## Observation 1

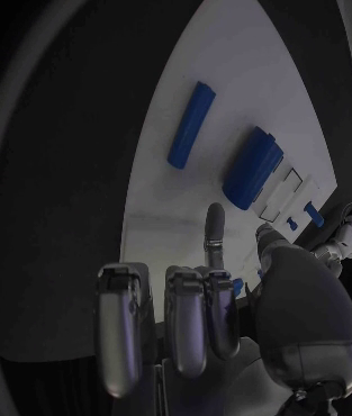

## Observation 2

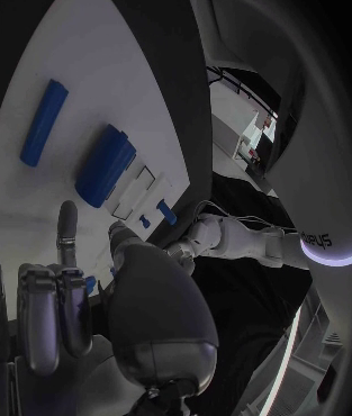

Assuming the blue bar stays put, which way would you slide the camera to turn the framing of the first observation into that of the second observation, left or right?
right
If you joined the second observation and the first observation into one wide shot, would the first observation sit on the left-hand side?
yes
